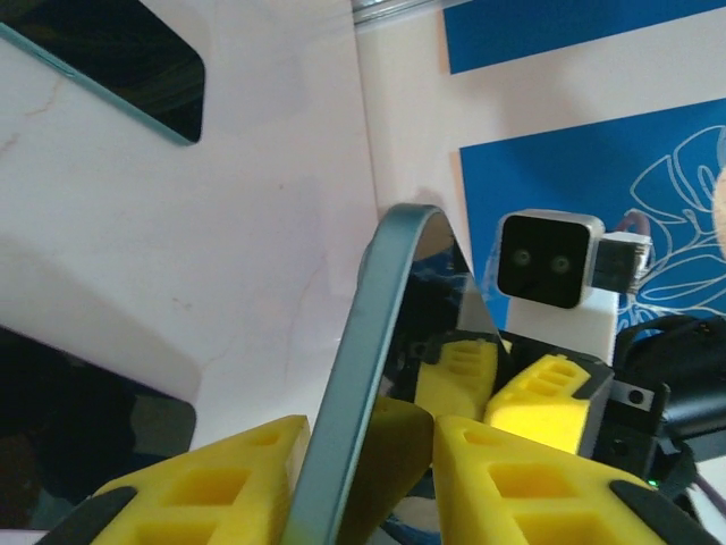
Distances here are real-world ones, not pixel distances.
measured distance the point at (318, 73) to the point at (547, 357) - 45.0 centimetres
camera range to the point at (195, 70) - 30.4 centimetres
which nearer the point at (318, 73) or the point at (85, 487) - the point at (85, 487)
